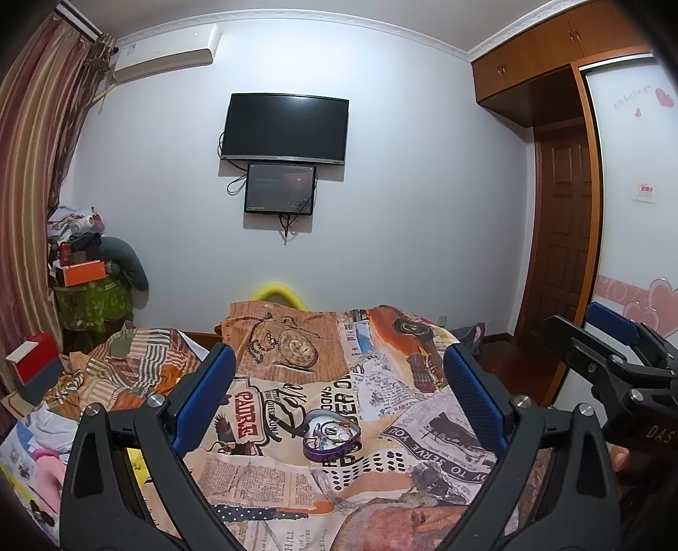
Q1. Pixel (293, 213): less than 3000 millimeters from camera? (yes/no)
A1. yes

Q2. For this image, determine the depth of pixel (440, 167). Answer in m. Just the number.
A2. 1.610

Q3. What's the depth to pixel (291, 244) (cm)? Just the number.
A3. 154.1

